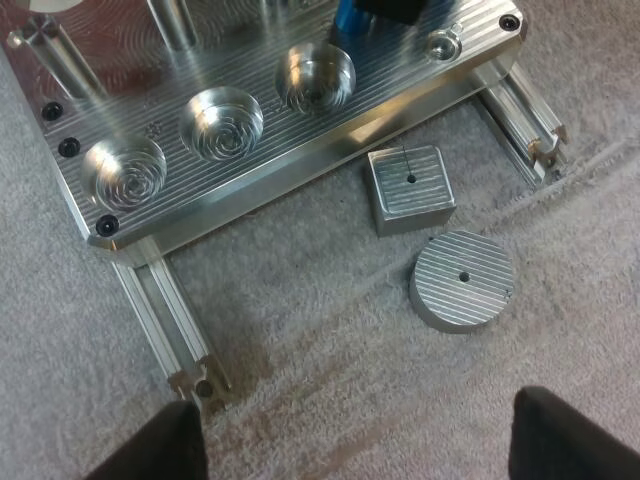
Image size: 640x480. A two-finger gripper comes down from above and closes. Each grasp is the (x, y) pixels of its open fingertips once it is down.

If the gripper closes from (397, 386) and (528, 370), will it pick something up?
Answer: No

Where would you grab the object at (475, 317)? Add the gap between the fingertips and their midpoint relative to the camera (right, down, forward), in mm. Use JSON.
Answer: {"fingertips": [[401, 247], [511, 329]], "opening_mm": 71, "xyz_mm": [65, 19, 324]}

